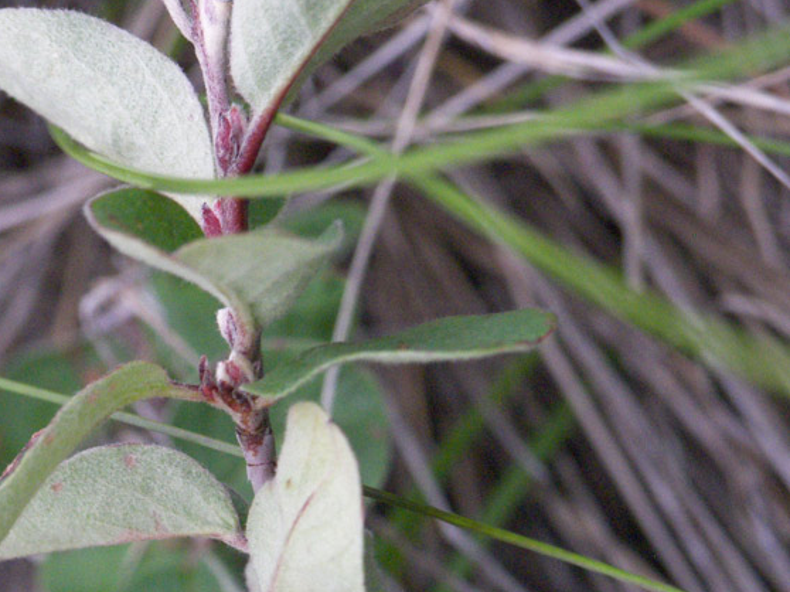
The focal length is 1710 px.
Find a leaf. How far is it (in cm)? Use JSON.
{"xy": [412, 347], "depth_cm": 12.2}
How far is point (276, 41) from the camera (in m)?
0.129
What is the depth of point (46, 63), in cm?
13.2
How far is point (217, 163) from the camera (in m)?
0.134
